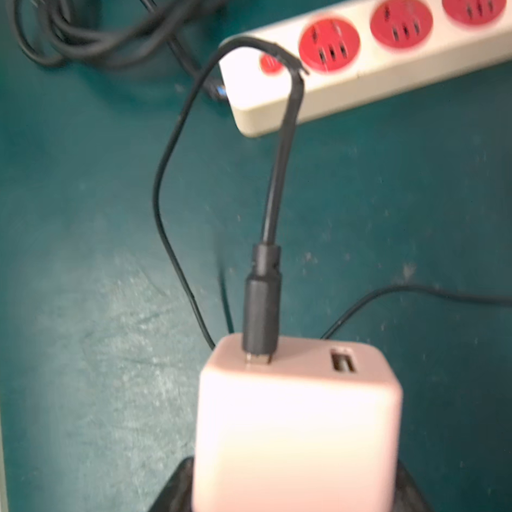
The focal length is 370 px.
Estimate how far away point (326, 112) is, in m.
0.242
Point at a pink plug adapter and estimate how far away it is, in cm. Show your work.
Location: (296, 419)
Edges: (194, 459), (394, 475)
Apparent size = √((394 − 194)² + (475 − 459)²) = 201 px
Actual size ≈ 4.0 cm
Distance = focal length × actual size / apparent size = 370 × 4.0 / 201 = 7.4 cm
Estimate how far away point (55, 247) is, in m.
0.242
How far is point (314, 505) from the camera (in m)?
0.072
